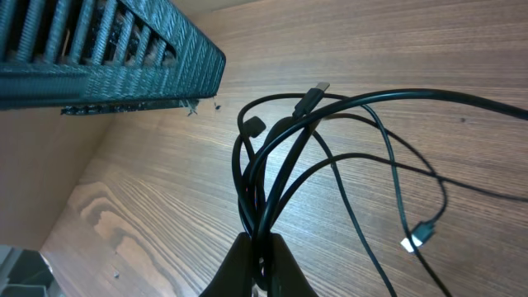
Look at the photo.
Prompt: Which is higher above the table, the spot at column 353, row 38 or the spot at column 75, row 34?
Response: the spot at column 75, row 34

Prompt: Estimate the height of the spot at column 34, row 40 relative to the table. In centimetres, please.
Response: 33.4 cm

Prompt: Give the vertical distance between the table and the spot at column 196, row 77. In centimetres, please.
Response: 30.0 cm

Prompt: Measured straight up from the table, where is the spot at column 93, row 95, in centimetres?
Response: 31.9 cm

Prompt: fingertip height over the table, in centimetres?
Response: 25.8 cm

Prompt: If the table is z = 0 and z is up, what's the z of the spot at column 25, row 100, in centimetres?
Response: 32.9 cm

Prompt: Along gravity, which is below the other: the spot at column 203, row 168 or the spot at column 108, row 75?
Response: the spot at column 203, row 168

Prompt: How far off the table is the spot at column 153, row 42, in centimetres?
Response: 31.4 cm

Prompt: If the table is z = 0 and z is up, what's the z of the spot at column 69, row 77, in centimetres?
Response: 32.5 cm

